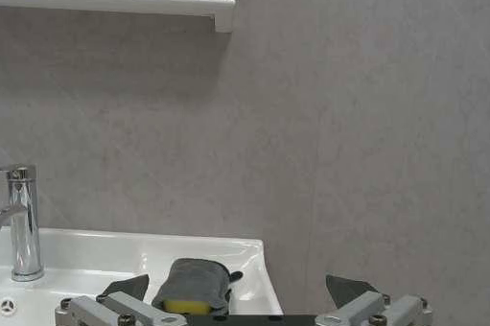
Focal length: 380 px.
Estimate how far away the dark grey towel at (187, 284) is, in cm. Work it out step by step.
Physical size: about 9.4 cm
Endpoints: (165, 282), (228, 288)
Size in the image = sqrt((228 - 165)^2 + (288 - 282)^2) = 63 px
Depth = focal length * physical size / size in the image = 380 * 9.4 / 63 = 56.7 cm
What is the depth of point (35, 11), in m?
0.641
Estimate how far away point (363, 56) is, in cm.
65.0
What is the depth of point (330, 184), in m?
0.684
